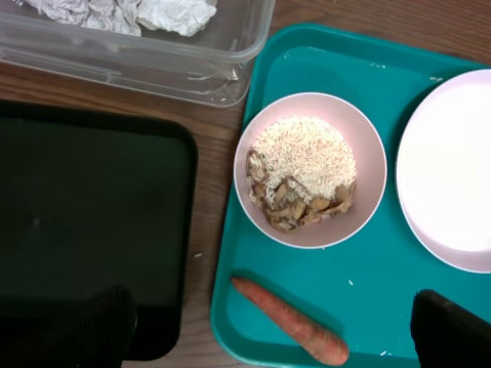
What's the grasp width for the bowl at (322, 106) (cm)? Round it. about 12 cm
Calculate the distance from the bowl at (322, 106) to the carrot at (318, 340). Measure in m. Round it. about 0.20 m
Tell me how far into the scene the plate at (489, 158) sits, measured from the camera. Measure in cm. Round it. about 32 cm
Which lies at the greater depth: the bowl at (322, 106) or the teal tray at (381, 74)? the teal tray
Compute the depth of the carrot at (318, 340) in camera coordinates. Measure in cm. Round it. about 29 cm
